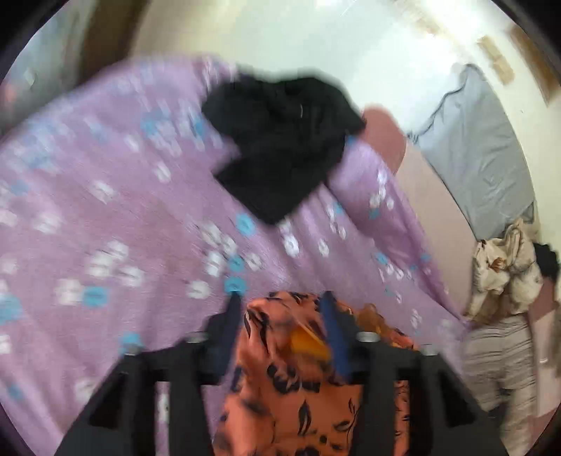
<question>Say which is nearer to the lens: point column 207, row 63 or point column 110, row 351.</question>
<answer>point column 110, row 351</answer>
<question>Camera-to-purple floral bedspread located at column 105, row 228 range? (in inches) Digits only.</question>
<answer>6.6</answer>
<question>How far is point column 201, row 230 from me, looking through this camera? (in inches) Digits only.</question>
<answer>9.1</answer>
